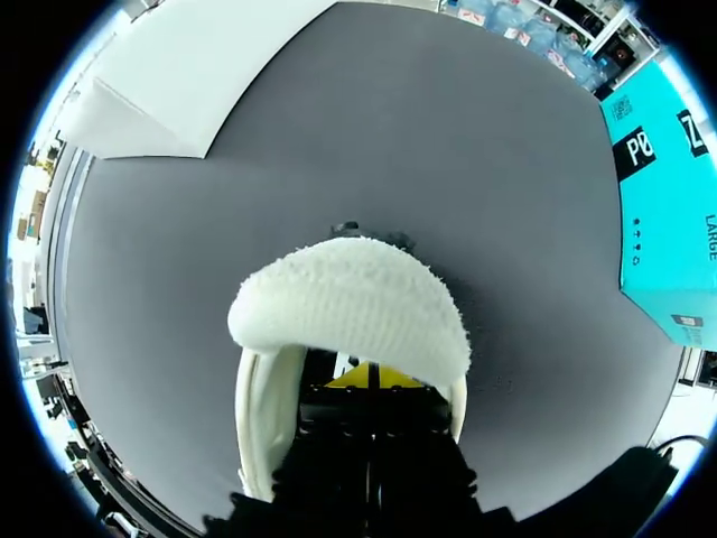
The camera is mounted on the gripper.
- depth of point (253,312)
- 6.0 centimetres
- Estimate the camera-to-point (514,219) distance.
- 14.3 centimetres
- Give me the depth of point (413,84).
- 14.5 centimetres
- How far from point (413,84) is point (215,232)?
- 19.5 centimetres
